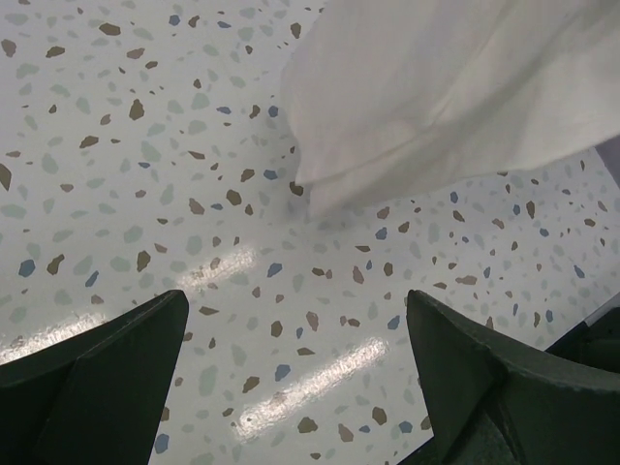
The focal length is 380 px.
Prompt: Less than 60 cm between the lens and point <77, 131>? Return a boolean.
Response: true

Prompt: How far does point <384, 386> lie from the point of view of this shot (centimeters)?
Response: 39.8

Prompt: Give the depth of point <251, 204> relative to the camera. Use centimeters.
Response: 40.7

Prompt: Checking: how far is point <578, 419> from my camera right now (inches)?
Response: 2.1

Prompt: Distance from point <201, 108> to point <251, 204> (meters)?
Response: 0.125

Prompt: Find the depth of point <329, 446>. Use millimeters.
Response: 367

